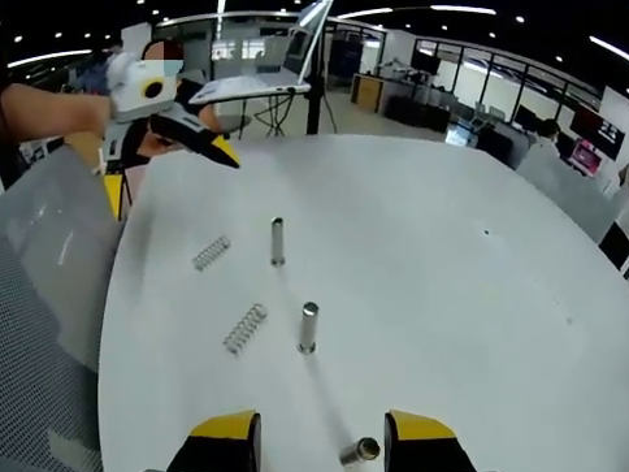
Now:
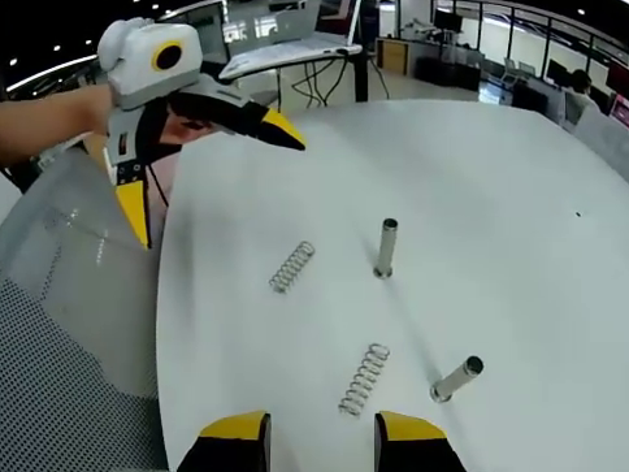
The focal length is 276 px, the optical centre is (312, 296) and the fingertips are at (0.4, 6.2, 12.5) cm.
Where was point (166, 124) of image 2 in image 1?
[145, 137]
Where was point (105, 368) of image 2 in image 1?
[62, 330]
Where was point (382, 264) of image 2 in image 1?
[277, 255]
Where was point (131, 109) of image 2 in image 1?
[123, 123]
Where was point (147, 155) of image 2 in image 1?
[127, 159]
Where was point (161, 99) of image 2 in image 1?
[144, 119]
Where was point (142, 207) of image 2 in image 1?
[119, 193]
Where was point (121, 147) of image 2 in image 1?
[111, 149]
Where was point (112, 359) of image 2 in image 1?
[68, 323]
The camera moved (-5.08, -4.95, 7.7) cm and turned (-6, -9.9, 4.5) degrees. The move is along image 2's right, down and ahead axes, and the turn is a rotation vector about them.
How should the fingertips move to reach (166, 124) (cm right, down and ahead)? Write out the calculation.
Match in image 1: (145, 137)
Lens distortion: too large to triangulate
Depth by eye ≈ 19.0 cm
Right of the camera ≈ -13.3 cm
Down from the camera ≈ -15.8 cm
From the fingertips = (right, down, depth) - fingertips = (-13.3, -15.8, 19.0) - (0.4, 6.2, 12.5) = (-13.7, -22.0, 6.5) cm
Is that point where the fingertips would close? no
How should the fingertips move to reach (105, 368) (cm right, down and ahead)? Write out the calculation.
Match in image 1: (62, 330)
Lens distortion: too large to triangulate
Depth by eye ≈ 18.5 cm
Right of the camera ≈ -18.1 cm
Down from the camera ≈ 6.3 cm
From the fingertips = (right, down, depth) - fingertips = (-18.1, 6.3, 18.5) - (0.4, 6.2, 12.5) = (-18.5, 0.1, 6.0) cm
Is that point where the fingertips would close? no
